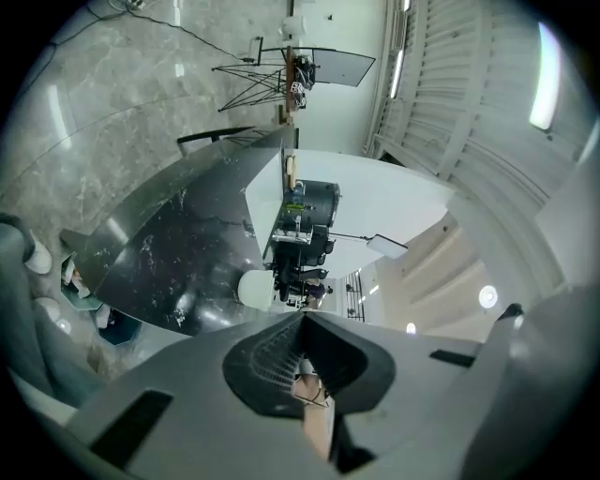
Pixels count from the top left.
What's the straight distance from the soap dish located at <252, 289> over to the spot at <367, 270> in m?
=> 8.38 meters
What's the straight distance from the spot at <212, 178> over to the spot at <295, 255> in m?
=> 1.76 meters
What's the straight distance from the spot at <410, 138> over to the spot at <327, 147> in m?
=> 2.77 meters
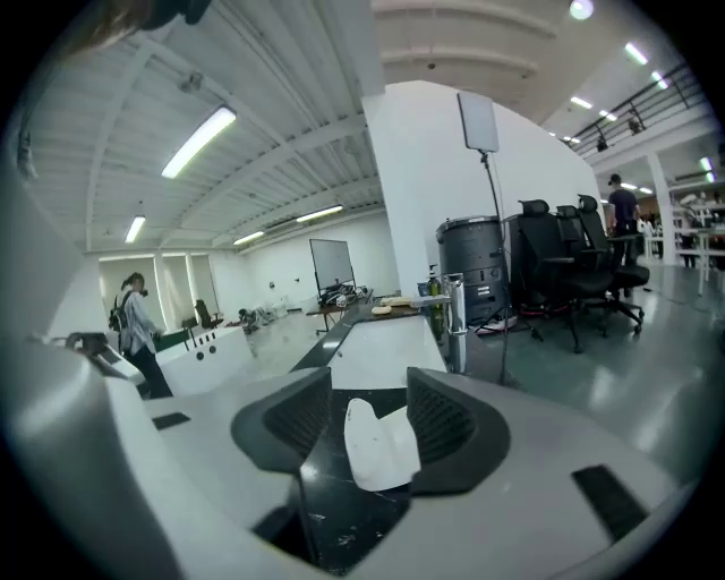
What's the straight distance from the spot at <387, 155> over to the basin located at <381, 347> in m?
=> 1.56 meters
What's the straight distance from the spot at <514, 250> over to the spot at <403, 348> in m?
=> 1.93 meters
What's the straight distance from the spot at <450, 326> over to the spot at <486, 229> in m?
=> 1.25 meters
